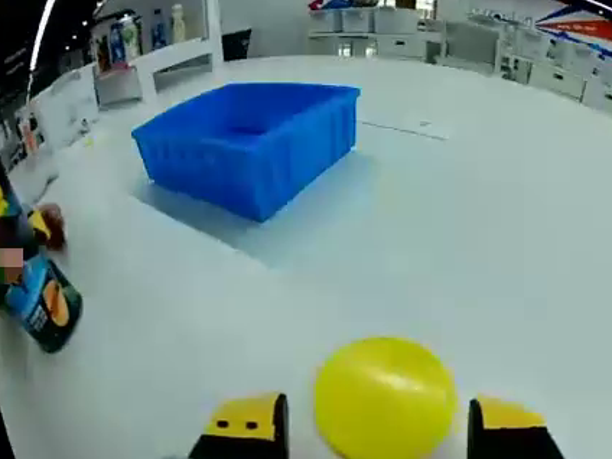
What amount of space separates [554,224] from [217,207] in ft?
1.043

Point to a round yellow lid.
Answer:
(384,400)

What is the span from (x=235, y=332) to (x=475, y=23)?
7.549 ft

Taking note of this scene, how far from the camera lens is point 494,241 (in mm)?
201

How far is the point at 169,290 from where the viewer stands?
8.42 inches

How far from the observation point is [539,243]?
0.629ft

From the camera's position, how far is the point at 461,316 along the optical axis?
0.159m

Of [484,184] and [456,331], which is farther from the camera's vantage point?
[484,184]

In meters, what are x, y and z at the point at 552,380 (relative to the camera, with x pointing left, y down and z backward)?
(-0.131, 0.084, -0.111)

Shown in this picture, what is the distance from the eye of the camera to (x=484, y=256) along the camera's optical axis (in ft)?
0.630

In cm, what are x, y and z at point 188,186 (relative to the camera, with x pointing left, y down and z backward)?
(12.5, -4.5, -30.2)

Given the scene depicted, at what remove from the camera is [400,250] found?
0.689 feet

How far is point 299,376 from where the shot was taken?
0.493ft

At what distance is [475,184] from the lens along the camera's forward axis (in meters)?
0.264

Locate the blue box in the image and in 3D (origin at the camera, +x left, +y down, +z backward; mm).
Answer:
(247,143), at (44, -61, -210)

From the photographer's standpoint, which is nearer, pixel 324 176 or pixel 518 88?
pixel 324 176

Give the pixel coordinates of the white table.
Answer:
(550, 251)

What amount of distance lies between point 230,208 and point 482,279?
21.8 cm

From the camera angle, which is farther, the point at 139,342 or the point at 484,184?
the point at 484,184

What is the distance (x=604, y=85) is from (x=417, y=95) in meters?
1.965
